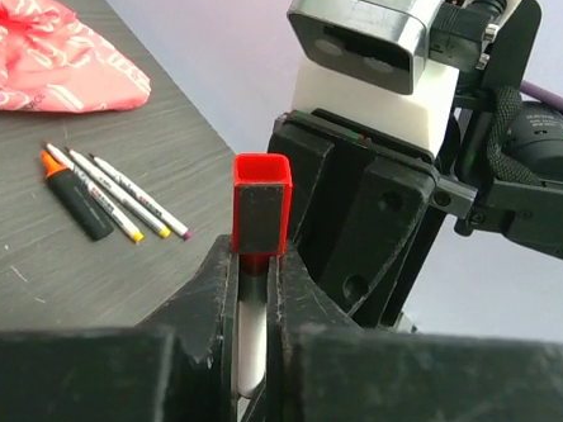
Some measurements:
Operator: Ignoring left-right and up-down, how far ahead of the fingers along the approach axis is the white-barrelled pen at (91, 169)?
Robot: Approximately 24.9 cm.
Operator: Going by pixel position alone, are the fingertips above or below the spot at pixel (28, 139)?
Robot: Below.
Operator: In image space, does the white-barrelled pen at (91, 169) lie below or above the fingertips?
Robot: Above.
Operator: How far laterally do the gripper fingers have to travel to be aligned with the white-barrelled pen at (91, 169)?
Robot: 16.3 cm left.
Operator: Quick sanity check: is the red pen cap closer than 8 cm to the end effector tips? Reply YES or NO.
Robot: YES.
